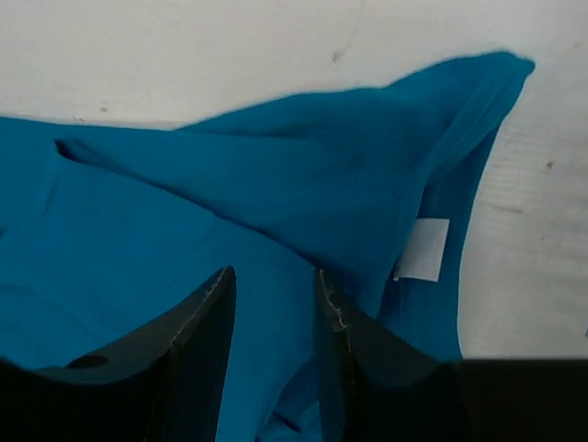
### Give the depth of the spot at pixel (586, 264) relative to the camera.
approximately 6.9 in

### Is the separation between the small white label and the camera under 4 in? Not visible? Then just say "absent".
no

### Say the depth of the spot at pixel (549, 184).
approximately 7.0 in

